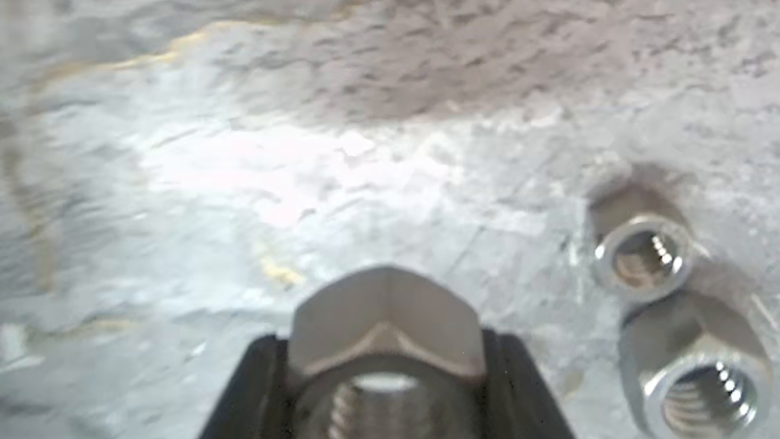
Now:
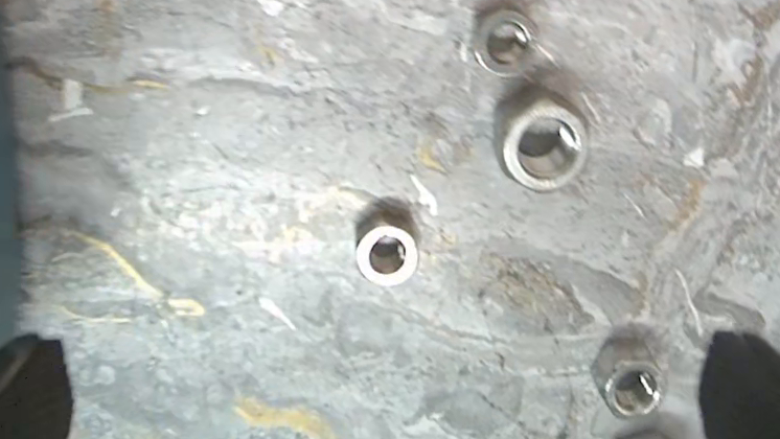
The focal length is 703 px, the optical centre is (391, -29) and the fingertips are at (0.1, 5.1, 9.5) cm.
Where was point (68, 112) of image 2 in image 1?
[9, 364]
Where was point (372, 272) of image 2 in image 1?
out of view
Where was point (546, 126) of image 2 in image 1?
[705, 370]
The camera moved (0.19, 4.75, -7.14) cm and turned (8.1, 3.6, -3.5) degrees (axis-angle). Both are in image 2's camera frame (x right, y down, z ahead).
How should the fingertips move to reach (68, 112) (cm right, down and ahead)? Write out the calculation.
In image 1: (9, 364)
Lens distortion: small
Corrected for the turn = (9, 364) rotated by (-8.1, -3.6, 3.5) degrees = (-122, 497)
Parallax in y = 497 − 112 = 385 px
Pixels from centre = 497 − (-29) = 526 px
Depth = (focal length × move down − pixels from centre × move ahead) ÷ parallax = (703 × 4.75 − 526 × (-7.14)) ÷ 385 = (3339.25 − (-3755.64)) ÷ 385 = 7094.89 ÷ 385 = 18.4 cm
Right of the camera ≈ -8.4 cm
Down from the camera ≈ 3.4 cm
Offset = (right, down, depth) − fingertips = (-8.4, 3.4, 18.4) − (0.1, 5.1, 9.5) = (-8.5, -1.7, 8.9) cm
Between the fingers? no
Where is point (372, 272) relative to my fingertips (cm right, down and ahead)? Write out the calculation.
In image 1: out of view, so can't triangulate
Estimated depth ≈ 19.5 cm
Right of the camera ≈ -0.5 cm
Down from the camera ≈ 7.8 cm
Offset = (right, down, depth) − fingertips = (-0.5, 7.8, 19.5) − (0.1, 5.1, 9.5) = (-0.6, 2.7, 10.0) cm
Between the fingers? no
